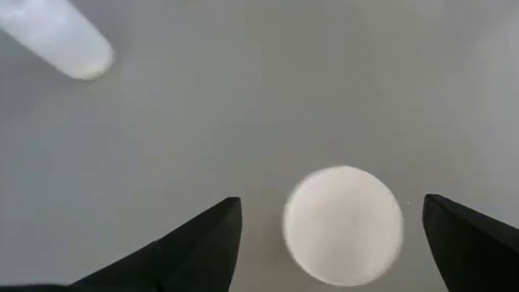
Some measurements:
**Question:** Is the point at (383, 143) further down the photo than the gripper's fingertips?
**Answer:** no

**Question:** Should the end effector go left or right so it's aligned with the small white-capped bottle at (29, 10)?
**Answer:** left

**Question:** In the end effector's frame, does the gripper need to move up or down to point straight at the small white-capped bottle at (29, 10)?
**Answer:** up

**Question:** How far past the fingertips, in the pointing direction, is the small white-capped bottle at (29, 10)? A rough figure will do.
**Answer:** 7 centimeters

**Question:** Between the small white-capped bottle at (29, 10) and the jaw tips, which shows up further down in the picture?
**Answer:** the jaw tips

